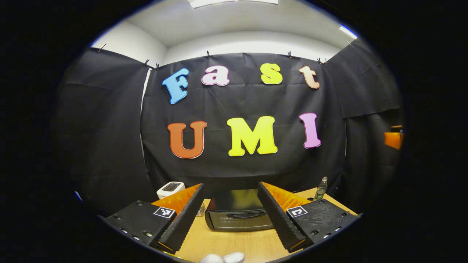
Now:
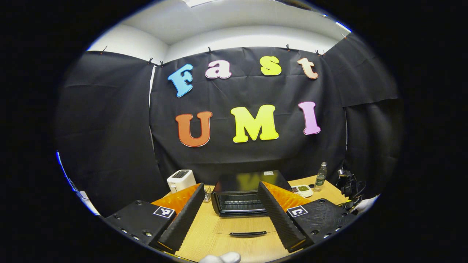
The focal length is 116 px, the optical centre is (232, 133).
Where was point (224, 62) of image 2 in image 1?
[222, 68]
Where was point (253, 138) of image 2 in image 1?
[251, 151]
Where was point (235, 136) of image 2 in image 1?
[231, 149]
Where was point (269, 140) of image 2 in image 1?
[267, 154]
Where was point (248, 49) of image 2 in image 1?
[248, 55]
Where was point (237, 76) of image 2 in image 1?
[235, 84]
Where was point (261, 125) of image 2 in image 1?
[259, 138]
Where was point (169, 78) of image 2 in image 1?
[164, 82]
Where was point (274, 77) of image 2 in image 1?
[274, 87]
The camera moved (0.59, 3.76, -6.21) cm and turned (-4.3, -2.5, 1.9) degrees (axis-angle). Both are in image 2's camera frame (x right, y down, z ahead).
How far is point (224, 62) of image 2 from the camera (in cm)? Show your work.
In image 1: (222, 68)
Lens distortion: too large to triangulate
Depth by eye: about 85.0 cm
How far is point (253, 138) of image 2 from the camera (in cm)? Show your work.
In image 1: (251, 151)
Lens distortion: small
Without the rotation = (251, 151) rotated by (4.3, 2.5, -1.9) degrees = (256, 142)
Parallax in y = 142 - 138 = 4 px, too small to triangulate
Depth by eye: about 82.3 cm
